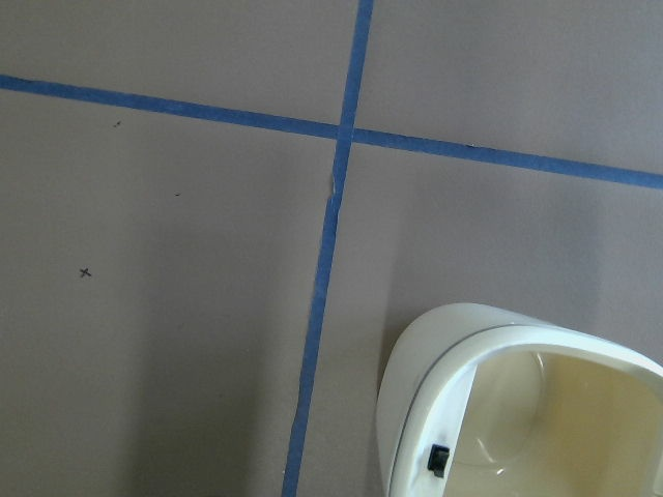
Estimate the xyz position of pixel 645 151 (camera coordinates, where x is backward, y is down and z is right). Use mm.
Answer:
(-336, -67, 220)

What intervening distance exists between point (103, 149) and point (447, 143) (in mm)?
242

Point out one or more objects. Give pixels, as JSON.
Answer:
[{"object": "cream bowl", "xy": [496, 361]}]

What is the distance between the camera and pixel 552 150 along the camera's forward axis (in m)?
0.34

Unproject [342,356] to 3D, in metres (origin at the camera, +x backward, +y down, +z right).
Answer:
(-0.340, 0.078, 0.007)

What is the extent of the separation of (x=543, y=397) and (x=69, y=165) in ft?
1.22

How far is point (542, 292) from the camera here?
1.109ft

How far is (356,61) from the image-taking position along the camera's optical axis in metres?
0.34

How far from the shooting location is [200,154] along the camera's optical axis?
33.8 centimetres

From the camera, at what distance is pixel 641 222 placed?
1.105 feet

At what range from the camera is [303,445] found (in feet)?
1.12

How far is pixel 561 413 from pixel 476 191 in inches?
6.44

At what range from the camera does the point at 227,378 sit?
34.1 centimetres

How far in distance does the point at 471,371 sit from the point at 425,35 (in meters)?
0.24

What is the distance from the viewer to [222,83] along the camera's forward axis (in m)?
0.34
